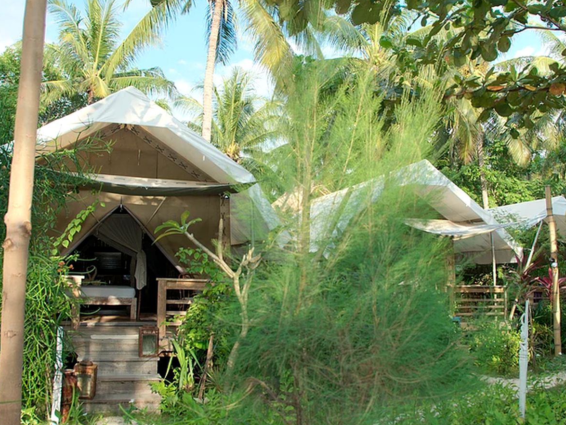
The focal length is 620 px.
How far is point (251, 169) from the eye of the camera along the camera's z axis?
301 cm

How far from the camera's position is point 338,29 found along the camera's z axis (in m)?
7.01

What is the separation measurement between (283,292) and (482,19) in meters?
2.12

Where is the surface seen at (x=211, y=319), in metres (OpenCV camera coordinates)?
(-0.38, 0.57, 3.31)

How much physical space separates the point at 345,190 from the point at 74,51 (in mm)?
19979

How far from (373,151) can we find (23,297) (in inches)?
50.7

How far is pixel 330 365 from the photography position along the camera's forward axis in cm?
198

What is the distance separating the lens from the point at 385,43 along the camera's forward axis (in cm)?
368

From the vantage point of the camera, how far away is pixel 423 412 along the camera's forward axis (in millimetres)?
2140

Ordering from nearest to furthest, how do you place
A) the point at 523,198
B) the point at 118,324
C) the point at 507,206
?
1. the point at 118,324
2. the point at 507,206
3. the point at 523,198

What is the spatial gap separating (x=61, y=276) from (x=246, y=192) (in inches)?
67.8

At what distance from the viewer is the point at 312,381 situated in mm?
1974

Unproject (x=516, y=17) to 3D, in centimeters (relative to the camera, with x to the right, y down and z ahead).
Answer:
(138, -116, 367)

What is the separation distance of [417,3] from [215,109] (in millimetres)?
19056

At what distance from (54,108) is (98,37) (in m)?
3.33

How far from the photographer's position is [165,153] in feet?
25.2

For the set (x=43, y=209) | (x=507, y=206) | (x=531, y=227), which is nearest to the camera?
(x=43, y=209)

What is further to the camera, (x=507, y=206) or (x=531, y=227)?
(x=507, y=206)

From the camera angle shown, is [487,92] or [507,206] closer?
[487,92]

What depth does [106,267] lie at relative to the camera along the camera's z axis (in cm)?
1134

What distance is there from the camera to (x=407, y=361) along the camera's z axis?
2.00 metres

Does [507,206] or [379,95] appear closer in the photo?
[379,95]

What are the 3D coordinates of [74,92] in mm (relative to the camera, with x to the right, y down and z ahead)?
(-6929, -3993, 20712)
